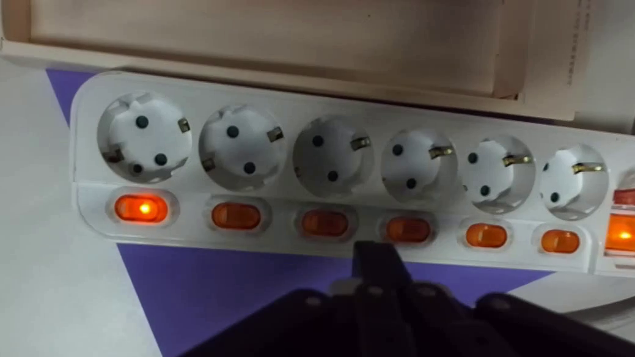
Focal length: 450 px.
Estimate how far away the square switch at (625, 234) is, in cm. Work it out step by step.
Actual size ≈ 2.0 cm
Edges: (624, 251), (627, 214)
Size in the image = √((627 − 624)² + (251 − 214)²) = 37 px
Distance from the camera = focal length × actual size / size in the image = 450 × 2.0 / 37 = 24.3 cm
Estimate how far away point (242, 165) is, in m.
0.220
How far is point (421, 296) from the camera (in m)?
0.126
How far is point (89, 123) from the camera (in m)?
0.191
